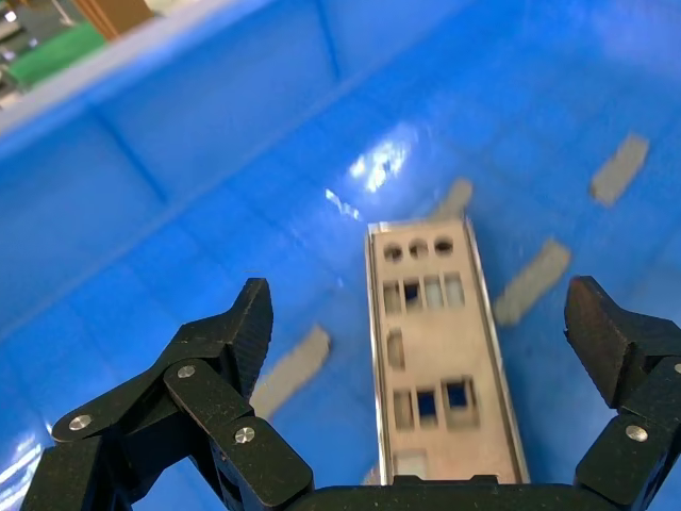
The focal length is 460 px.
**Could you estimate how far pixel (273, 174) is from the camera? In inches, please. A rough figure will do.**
10 inches

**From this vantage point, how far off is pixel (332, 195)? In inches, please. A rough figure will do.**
10 inches

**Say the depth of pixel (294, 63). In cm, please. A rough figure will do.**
25 centimetres

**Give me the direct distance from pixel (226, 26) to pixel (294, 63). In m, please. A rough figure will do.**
0.04 metres

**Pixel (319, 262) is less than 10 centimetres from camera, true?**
Nope

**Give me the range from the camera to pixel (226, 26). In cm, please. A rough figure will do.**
22 centimetres

